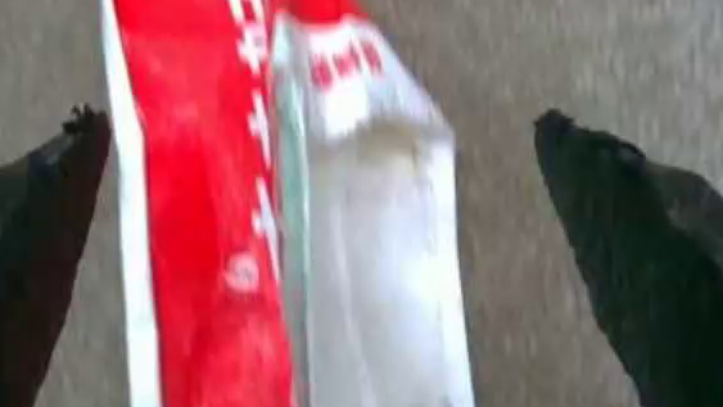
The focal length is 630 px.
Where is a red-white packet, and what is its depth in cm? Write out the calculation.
Location: (222, 64)
Edges: (122, 249), (455, 225)
Span in pixels = √((455 − 122)² + (249 − 225)²) = 334 px
Physical span ≈ 9.0 cm
Depth = focal length × physical span ÷ span in pixels = 630 × 9.0 ÷ 334 = 17.0 cm
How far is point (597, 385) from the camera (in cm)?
16.4
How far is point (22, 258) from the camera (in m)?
0.09
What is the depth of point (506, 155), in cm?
17.4
